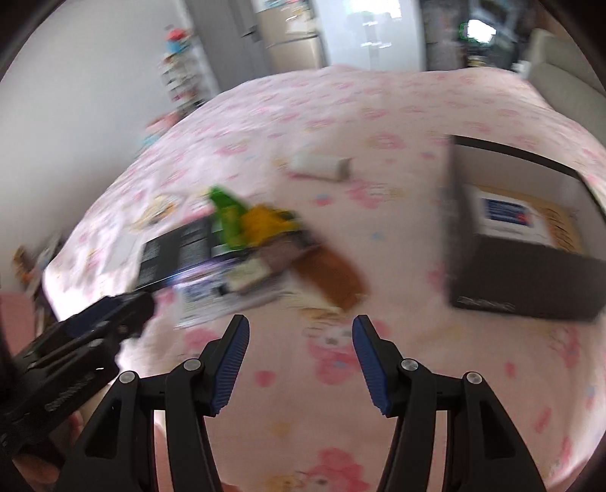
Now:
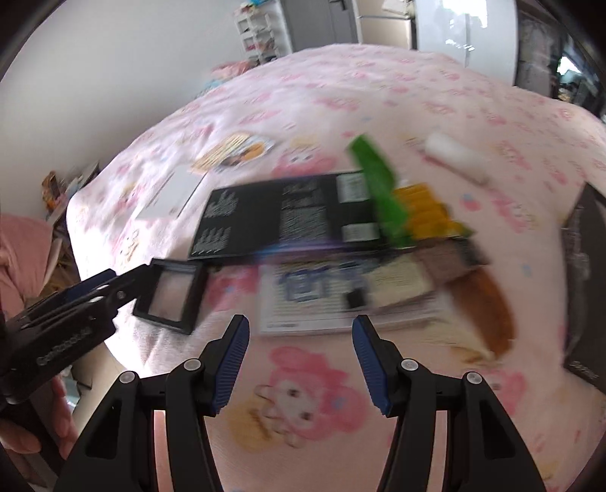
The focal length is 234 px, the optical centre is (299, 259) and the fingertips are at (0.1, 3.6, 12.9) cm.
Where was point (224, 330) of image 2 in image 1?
[158, 329]
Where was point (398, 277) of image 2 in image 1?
[245, 270]
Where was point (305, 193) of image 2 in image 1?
[196, 232]
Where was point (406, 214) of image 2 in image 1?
[244, 229]
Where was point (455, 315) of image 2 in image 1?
[302, 287]
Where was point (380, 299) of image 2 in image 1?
[235, 288]
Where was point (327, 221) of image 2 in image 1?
[207, 247]
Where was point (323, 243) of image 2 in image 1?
[203, 261]
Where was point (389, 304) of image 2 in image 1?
[241, 288]
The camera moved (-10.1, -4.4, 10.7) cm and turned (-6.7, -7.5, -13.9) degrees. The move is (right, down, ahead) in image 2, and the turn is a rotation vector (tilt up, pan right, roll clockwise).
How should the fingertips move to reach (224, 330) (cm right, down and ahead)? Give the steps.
Match in image 1: (158, 329)
Lens distortion: large, but it has little effect on this depth
With the camera's turn undone = (158, 329) rotated by (6.7, 7.5, 13.9) degrees = (191, 268)
Disparity in y = 268 - 330 = -62 px
Pixels from centre = 268 - 259 = 9 px
Depth = (focal length * move down - pixels from centre * move ahead) / disparity = (234 * (-4.4) - 9 * 10.7) / (-62) = (-1029.6 - 96.3) / (-62) = -1125.9 / (-62) = 18.2 cm
Right of the camera ≈ -6.3 cm
Down from the camera ≈ 5.9 cm
From the fingertips = (right, down, depth) - fingertips = (-6.3, 5.9, 18.2) - (0.1, 3.6, 12.9) = (-6.4, 2.3, 5.3) cm
Between the fingers? no
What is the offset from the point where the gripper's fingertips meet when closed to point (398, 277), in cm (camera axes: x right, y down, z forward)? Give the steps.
Match in image 1: (245, 270)
Lens distortion: small
With the camera's turn undone = (245, 270) rotated by (6.7, 7.5, 13.9) degrees = (278, 233)
Disparity in x = 278 - 398 = -120 px
Pixels from centre = 278 - 299 = -21 px
Depth = (focal length * move right - pixels from centre * move ahead) / disparity = (234 * (-10.1) - (-21) * 10.7) / (-120) = (-2363.4 - (-224.7)) / (-120) = -2138.7 / (-120) = 17.8 cm
Right of the camera ≈ 8.0 cm
Down from the camera ≈ 1.5 cm
From the fingertips = (right, down, depth) - fingertips = (8.0, 1.5, 17.8) - (0.1, 3.6, 12.9) = (7.9, -2.1, 4.9) cm
Between the fingers? no
